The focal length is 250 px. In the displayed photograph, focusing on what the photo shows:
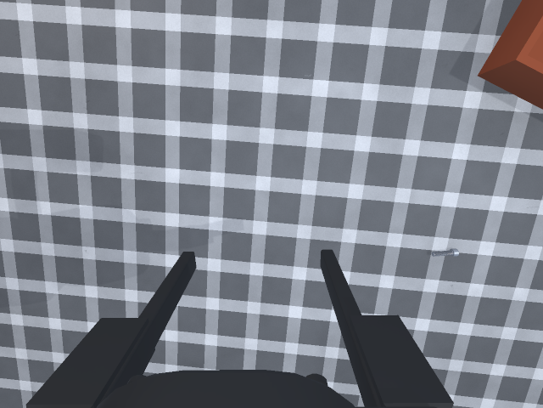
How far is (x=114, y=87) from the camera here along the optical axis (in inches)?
7.64

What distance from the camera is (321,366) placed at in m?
0.233

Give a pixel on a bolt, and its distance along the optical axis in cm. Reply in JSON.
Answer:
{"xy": [446, 252], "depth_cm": 20.3}

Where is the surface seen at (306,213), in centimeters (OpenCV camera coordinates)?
(2.9, 0.8, 20.6)

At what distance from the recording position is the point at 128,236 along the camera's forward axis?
21.7cm

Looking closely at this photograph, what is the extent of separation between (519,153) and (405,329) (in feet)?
0.663

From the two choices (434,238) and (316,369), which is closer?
(434,238)

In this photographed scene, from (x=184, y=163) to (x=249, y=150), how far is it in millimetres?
55

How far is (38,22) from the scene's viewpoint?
18.8 cm

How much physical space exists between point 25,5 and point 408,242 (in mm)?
351

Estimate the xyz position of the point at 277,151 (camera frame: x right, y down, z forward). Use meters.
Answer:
(0.004, -0.042, 0.198)

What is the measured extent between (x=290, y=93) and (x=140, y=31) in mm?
122

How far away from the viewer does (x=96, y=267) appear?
0.735 feet

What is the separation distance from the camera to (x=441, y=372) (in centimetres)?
22.9

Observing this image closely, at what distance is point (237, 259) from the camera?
21.7 cm

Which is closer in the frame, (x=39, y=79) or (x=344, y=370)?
(x=39, y=79)

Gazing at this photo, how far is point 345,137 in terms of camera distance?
19.4 cm
